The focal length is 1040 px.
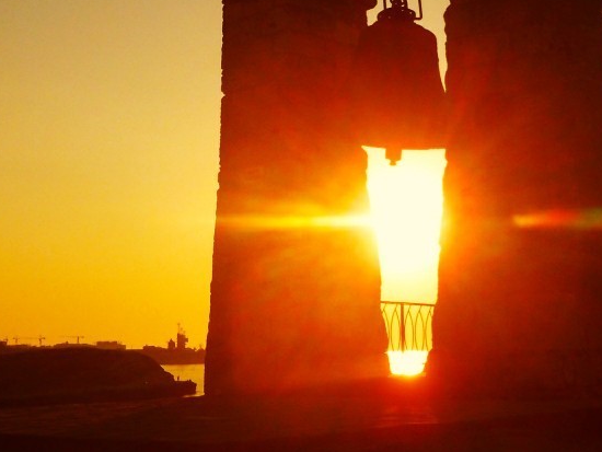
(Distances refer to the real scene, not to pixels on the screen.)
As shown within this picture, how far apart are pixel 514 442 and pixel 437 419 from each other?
51 cm

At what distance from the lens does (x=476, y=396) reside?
26.4ft

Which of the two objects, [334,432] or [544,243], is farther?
[544,243]

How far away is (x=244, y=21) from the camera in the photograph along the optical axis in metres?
10.2

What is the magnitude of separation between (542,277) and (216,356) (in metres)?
3.61

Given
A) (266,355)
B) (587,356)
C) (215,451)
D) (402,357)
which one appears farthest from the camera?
(402,357)

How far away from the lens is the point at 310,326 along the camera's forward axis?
9674mm

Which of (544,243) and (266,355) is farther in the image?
(266,355)

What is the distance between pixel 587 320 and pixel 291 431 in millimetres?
2901

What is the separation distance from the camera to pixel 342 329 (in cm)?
980

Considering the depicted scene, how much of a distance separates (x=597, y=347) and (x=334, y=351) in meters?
2.72

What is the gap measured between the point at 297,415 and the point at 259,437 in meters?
1.14

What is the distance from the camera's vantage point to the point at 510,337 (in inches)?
313

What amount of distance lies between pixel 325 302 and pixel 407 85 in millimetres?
2568

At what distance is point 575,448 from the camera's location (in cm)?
657

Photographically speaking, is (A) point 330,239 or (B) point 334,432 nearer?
(B) point 334,432

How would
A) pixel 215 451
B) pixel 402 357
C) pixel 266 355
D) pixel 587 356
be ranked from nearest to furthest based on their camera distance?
pixel 215 451
pixel 587 356
pixel 266 355
pixel 402 357

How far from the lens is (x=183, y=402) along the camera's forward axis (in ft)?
29.1

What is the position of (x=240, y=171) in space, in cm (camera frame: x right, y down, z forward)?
(-58, -53, 1007)

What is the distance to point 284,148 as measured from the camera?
9.77 m

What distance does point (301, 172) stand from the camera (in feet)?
31.9

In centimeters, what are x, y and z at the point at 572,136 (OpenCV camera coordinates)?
(210, -69, 788)

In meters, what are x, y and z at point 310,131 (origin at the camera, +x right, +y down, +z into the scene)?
(0.09, -0.89, 9.79)
